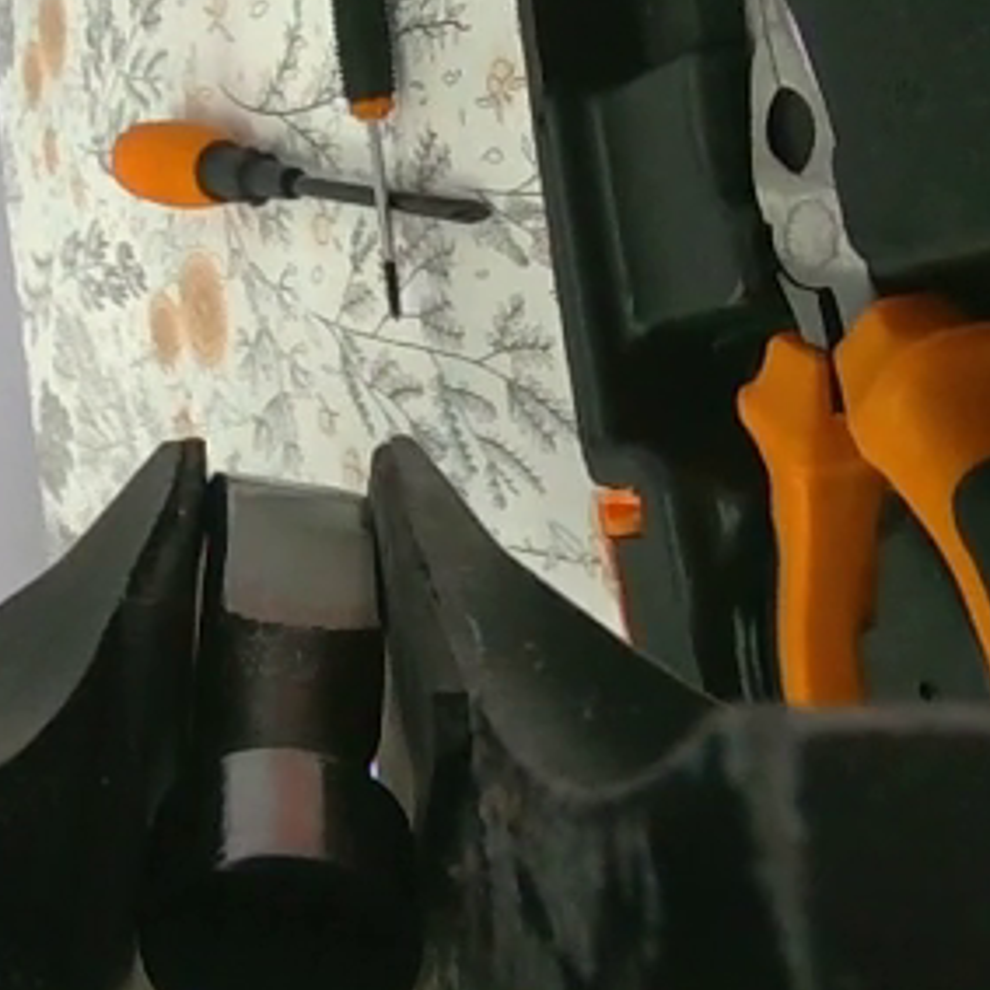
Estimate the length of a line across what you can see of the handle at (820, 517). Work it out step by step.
Physical span ≈ 1.4 cm
Edges: (774, 525), (878, 509)
Span in pixels = sqrt((878 - 774)^2 + (525 - 509)^2) = 105 px
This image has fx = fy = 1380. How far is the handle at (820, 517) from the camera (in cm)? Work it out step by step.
Distance = focal length * physical span / span in pixels = 1380 * 1.4 / 105 = 18.4 cm
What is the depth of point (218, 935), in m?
0.10
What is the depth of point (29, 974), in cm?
6.3
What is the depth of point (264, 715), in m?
0.11
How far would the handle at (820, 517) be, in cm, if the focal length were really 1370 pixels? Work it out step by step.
Distance = focal length * physical span / span in pixels = 1370 * 1.4 / 105 = 18.3 cm
